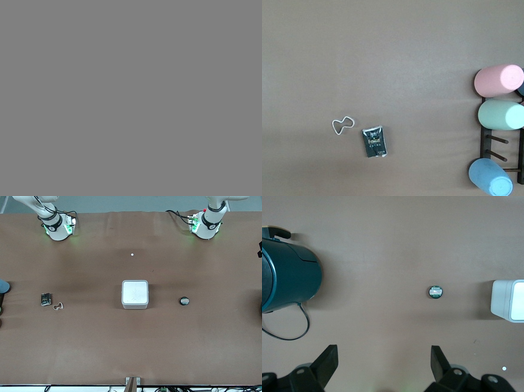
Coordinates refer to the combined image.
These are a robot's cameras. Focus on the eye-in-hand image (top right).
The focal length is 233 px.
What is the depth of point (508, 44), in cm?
58.4
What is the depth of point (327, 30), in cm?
58.4
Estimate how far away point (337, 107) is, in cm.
61.1
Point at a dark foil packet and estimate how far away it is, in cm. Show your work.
Pixel: (374, 141)
Edge pixels: (371, 127), (377, 156)
Size in the image = sqrt((377 - 371)**2 + (156 - 127)**2) = 30 px
Actual size ~ 7.6 cm
Distance = focal length * actual size / size in the image = 233 * 7.6 / 30 = 59.0 cm
